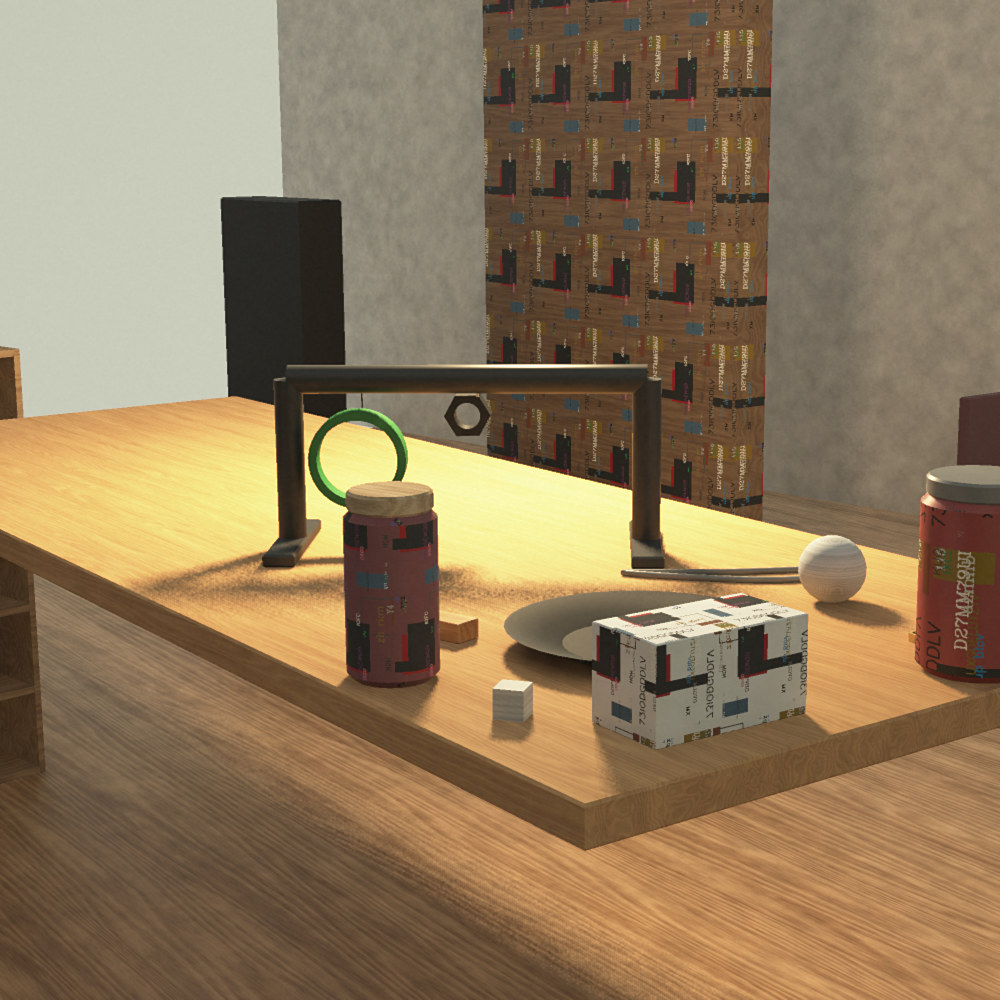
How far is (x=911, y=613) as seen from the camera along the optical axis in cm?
148.5

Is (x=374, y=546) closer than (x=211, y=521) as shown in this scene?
Yes

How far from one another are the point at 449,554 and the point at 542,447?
231.0cm

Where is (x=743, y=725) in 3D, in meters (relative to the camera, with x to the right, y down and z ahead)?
(0.162, 0.150, 1.201)

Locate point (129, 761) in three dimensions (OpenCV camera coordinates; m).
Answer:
(-0.631, 0.445, 3.072)

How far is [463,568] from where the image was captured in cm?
165.2

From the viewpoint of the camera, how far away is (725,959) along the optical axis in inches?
91.29

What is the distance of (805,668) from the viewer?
122.5cm

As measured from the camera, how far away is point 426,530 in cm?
128.1

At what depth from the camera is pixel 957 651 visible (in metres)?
1.29

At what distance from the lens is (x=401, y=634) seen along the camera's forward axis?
128.4 centimetres

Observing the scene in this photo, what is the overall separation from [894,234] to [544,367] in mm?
3424

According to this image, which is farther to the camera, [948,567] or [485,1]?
[485,1]

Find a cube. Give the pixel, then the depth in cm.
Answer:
[512,700], 121.9 cm

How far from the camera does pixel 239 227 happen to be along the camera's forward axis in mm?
3962

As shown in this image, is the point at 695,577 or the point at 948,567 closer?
the point at 948,567

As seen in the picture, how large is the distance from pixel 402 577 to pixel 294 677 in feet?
0.45

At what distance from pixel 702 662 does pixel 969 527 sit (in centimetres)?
23.8

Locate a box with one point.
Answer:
(698, 669)
